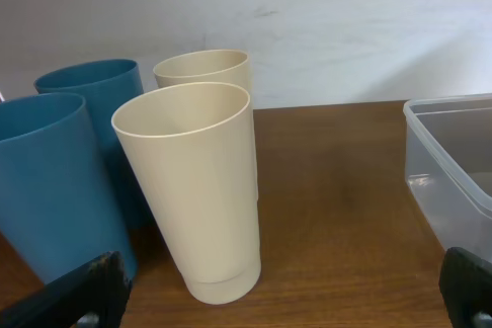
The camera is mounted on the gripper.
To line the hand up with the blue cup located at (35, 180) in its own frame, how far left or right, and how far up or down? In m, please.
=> left: 0.162 meters and down: 0.038 meters
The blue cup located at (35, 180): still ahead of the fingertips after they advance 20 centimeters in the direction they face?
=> no
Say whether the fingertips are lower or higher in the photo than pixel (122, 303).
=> higher
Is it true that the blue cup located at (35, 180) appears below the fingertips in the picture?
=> no
